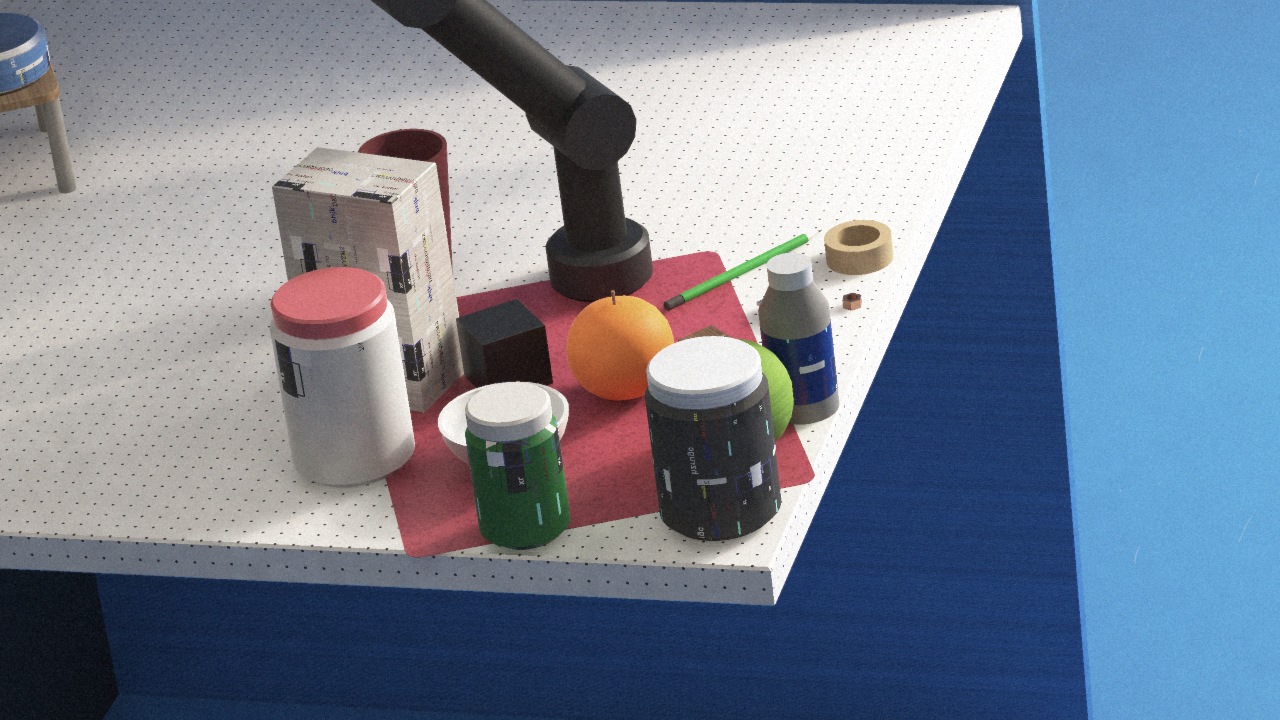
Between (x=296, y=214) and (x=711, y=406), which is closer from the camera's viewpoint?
(x=711, y=406)

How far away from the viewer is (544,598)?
4.052 metres

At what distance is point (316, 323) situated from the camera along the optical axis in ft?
9.939

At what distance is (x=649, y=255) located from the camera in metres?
3.293

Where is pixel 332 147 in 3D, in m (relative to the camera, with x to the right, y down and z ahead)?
(-0.238, -0.165, 3.554)

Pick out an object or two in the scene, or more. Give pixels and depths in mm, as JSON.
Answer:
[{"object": "bottle", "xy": [800, 336], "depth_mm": 3065}]

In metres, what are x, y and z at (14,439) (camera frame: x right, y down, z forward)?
(-0.437, 0.056, 3.204)

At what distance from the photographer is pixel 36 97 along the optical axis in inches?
137.25

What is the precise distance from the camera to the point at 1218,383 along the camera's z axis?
4504 mm

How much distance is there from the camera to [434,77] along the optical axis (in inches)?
143.48

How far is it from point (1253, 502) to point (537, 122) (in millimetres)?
1274

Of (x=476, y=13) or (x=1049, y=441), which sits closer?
(x=476, y=13)

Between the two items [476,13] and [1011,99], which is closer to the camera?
[476,13]

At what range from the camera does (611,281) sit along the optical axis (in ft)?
10.735

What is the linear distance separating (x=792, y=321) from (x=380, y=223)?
0.947 ft

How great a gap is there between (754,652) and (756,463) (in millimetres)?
1083

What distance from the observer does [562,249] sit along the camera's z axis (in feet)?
10.776

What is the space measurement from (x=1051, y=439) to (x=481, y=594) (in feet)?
1.827
